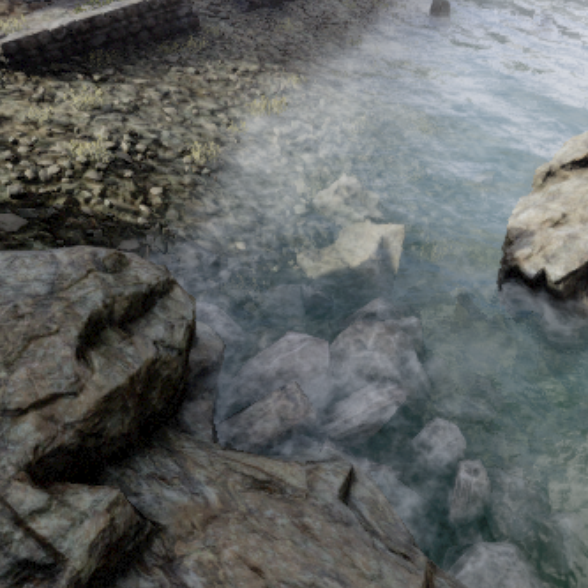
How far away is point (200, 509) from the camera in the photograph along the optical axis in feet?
12.3

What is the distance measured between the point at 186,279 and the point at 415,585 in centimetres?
448

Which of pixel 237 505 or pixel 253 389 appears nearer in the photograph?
pixel 237 505

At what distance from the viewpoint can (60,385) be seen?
3930 mm

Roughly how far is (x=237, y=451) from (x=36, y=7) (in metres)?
9.29

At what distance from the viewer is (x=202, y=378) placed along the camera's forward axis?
532 cm

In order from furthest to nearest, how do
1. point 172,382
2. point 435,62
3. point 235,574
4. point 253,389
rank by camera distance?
point 435,62, point 253,389, point 172,382, point 235,574

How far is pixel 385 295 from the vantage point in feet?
22.6

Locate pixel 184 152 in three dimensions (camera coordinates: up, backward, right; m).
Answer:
(1.94, -8.30, -1.42)

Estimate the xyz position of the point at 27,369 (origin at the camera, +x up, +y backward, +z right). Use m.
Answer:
(-0.49, -3.99, -1.64)

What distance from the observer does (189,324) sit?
192 inches

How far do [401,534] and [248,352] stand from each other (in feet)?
9.21

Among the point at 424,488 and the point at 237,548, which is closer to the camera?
the point at 237,548

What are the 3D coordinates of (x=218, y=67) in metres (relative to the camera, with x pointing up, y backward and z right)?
(4.02, -10.67, -1.24)

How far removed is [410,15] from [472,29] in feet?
6.94

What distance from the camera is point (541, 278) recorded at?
600 cm

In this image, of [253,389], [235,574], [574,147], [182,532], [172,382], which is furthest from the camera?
[574,147]

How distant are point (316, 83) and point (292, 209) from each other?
4032 mm

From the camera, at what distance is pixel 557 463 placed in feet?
19.2

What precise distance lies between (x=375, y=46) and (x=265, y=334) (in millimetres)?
9589

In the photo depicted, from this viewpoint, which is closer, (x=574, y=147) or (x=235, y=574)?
(x=235, y=574)

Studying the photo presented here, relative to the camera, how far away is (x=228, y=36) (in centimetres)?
1172

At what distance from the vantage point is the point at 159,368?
444 cm
